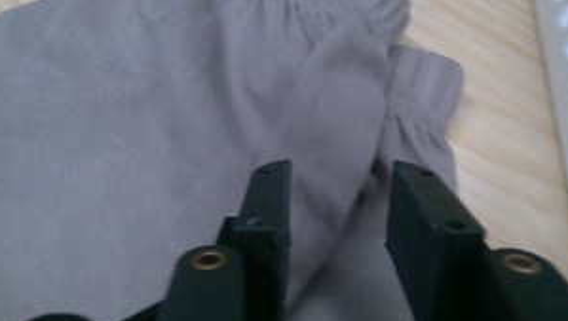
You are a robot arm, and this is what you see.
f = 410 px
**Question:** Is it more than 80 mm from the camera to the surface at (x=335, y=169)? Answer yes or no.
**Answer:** yes

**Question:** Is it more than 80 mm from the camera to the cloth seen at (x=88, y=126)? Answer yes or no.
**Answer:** yes

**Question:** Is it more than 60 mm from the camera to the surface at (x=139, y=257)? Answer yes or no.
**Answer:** yes

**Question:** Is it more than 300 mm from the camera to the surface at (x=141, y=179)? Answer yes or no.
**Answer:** no

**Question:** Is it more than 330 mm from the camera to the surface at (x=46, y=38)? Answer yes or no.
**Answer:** no

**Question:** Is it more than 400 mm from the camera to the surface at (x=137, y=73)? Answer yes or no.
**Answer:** no

